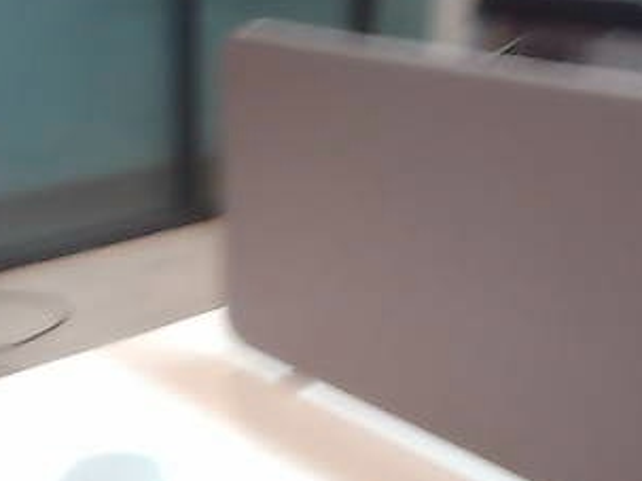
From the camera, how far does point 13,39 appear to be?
112.68 inches

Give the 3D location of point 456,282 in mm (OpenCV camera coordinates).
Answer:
(105, 33, 758)

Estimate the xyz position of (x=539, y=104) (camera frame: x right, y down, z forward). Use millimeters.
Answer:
(147, -91, 671)

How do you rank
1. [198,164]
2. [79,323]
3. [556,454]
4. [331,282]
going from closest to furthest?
1. [556,454]
2. [331,282]
3. [79,323]
4. [198,164]

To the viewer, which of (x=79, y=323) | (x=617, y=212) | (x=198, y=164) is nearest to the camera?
(x=617, y=212)

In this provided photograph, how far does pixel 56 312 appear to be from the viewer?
2731 mm

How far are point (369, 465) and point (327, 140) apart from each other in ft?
0.909

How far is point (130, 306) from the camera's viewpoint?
2811 mm

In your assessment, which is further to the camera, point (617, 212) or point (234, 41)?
point (234, 41)

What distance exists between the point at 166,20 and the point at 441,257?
8.667 ft

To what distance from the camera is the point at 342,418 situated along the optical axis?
89.1 centimetres

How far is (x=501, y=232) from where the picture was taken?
0.717 meters

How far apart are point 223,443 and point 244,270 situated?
183 millimetres

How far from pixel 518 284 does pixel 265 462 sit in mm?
262

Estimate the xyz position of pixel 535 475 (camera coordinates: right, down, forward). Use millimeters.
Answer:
(167, 184, 756)

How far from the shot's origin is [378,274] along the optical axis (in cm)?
81.2

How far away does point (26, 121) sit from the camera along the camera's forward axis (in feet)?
9.719

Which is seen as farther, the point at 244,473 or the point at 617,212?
the point at 244,473

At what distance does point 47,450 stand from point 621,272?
0.484m

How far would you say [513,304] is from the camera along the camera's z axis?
727mm

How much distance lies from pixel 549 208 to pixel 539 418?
16.6cm

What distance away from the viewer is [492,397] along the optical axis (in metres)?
0.765

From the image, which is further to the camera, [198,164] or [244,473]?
[198,164]
